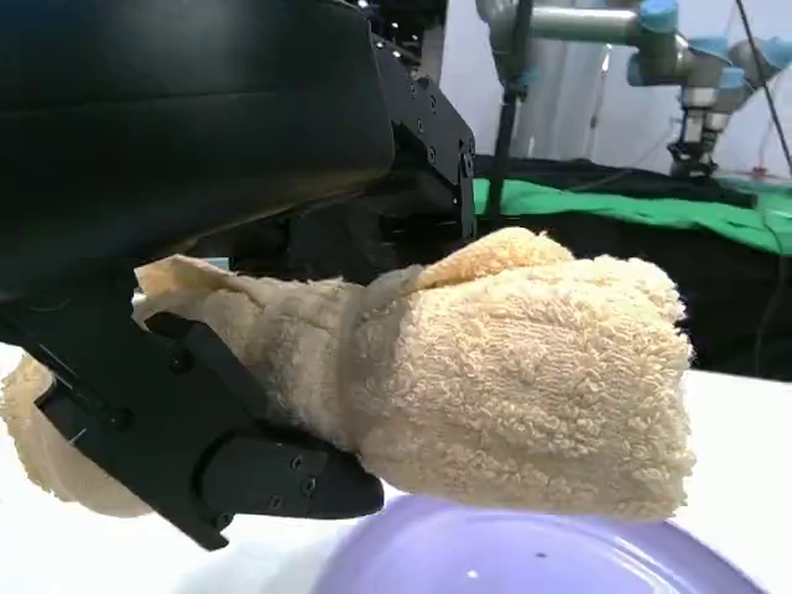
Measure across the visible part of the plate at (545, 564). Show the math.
True size ≈ 17.5 cm
Opposite edges: (338, 544), (705, 544)
Size in pixels = 705 − 338 = 367 px
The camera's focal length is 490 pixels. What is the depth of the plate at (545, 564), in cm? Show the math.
Distance from the camera = focal length × true size / size in pixels = 490 × 17.5 / 367 = 23.4 cm
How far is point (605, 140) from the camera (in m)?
1.434
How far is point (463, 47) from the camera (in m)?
1.596
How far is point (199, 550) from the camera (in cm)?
24.3
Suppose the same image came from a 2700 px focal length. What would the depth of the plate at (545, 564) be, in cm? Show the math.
Distance from the camera = focal length × true size / size in pixels = 2700 × 17.5 / 367 = 128.7 cm
